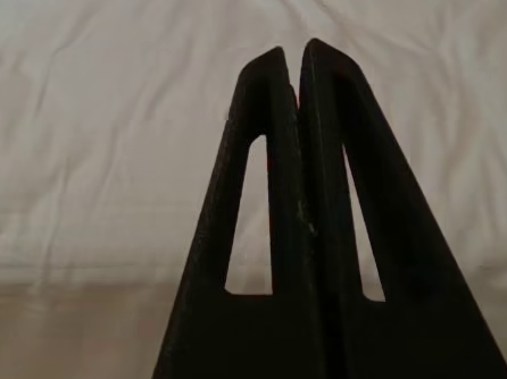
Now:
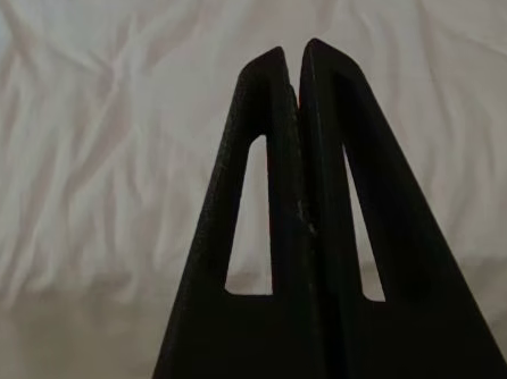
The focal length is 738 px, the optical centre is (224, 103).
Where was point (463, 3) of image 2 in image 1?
out of view
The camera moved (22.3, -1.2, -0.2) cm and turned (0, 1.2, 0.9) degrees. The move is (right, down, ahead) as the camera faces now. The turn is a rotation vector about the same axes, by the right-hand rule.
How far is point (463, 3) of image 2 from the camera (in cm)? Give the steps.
In image 1: out of view, so can't triangulate
Depth ≈ 56.0 cm
